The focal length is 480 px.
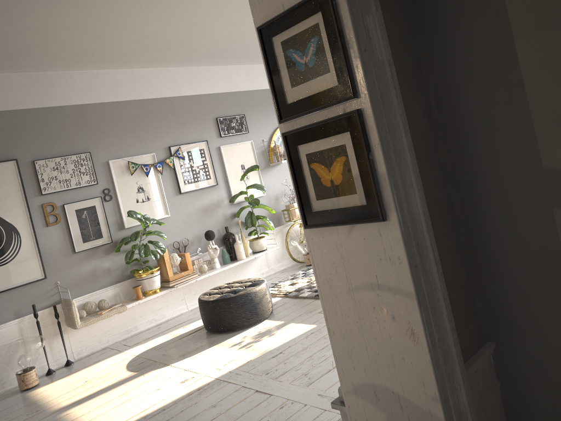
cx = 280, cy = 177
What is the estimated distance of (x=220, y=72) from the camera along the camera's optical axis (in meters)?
6.75

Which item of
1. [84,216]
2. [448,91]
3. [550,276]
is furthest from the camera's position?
[84,216]

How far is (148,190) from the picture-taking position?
5745 mm

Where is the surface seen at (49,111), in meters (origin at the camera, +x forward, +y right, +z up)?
(5.15, -2.45, 0.70)

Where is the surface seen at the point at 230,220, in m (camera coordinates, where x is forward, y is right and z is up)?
(6.50, -0.67, -0.57)

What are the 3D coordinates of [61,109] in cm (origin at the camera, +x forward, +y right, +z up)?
(523, -237, 73)

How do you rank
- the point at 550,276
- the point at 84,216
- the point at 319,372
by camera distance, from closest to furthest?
the point at 550,276 → the point at 319,372 → the point at 84,216

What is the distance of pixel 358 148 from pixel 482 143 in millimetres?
494

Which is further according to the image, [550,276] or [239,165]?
[239,165]

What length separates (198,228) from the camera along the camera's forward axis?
6152 millimetres

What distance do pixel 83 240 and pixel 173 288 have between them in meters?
1.10

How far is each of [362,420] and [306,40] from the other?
1361 mm

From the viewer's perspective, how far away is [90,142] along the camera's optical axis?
17.7ft

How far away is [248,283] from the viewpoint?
4.98 m

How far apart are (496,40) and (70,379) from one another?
4.47m

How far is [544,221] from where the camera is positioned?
1602 millimetres

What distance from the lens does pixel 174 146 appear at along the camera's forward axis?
6.07m

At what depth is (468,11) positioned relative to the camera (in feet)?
5.43

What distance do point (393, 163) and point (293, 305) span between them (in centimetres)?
379

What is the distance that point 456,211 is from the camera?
1.82 m

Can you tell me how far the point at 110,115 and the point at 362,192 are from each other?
467 centimetres

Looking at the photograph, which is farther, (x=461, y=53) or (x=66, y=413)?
(x=66, y=413)

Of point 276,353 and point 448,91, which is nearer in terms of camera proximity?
point 448,91
